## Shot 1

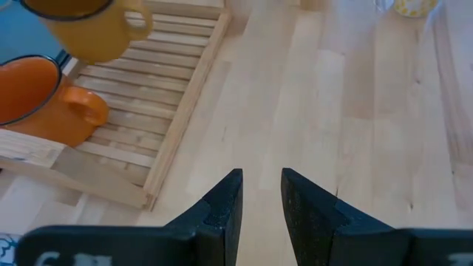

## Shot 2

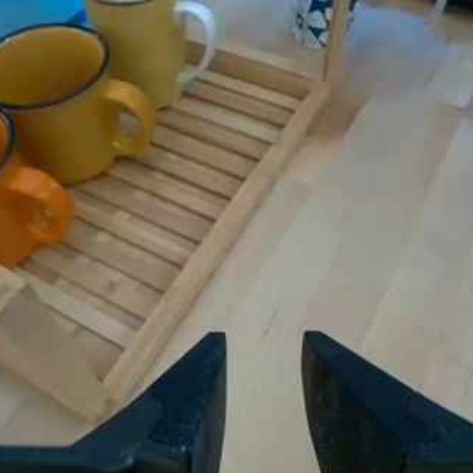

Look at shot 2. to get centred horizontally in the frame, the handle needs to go right.
